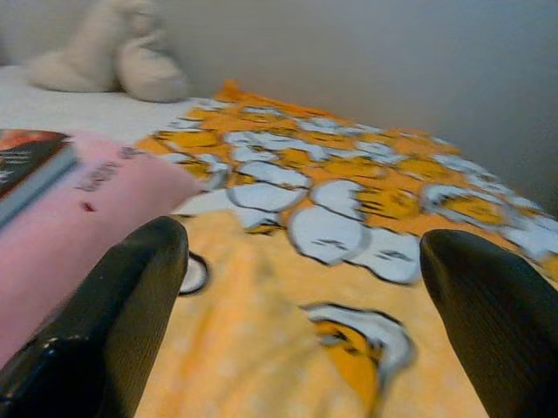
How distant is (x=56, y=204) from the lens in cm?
24.2

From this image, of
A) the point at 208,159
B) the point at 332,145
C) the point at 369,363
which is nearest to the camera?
the point at 369,363

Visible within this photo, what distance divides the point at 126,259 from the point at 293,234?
402 millimetres

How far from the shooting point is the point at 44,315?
0.675 feet

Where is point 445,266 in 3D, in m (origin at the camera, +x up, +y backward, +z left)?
(-0.015, -0.091, -0.042)

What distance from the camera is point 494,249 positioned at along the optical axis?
0.08 metres

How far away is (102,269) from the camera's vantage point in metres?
0.07

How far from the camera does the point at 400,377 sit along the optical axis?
292 millimetres

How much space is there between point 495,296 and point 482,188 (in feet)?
2.58

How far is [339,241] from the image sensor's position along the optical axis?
46.7 cm

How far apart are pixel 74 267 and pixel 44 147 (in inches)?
3.92

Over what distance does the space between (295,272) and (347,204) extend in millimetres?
219

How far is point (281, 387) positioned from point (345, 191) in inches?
17.81

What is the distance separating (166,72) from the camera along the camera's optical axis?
1.05 meters

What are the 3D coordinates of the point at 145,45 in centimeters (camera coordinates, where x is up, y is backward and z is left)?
(47.5, -105.9, 40.1)

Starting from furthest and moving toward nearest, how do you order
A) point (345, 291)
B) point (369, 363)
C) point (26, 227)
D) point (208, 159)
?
1. point (208, 159)
2. point (345, 291)
3. point (369, 363)
4. point (26, 227)

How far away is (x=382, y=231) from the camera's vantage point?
50.7 cm

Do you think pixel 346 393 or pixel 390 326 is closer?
pixel 346 393

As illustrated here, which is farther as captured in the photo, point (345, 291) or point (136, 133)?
point (136, 133)

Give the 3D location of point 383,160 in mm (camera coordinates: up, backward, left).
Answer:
(105, -836, -239)

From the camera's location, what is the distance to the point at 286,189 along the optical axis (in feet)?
1.99

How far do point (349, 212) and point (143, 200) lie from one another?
32.6cm

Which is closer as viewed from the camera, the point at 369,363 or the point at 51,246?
the point at 51,246
